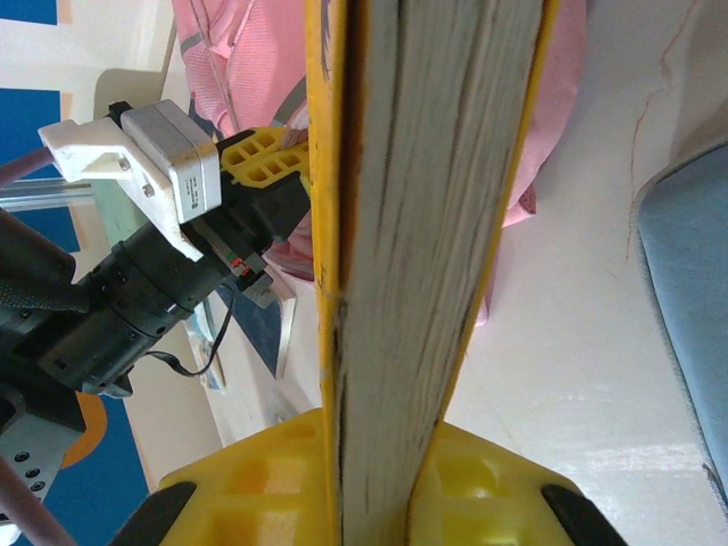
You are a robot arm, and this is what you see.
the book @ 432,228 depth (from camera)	0.052 metres
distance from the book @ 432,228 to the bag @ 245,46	0.342 metres
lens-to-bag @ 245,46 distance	0.335 metres
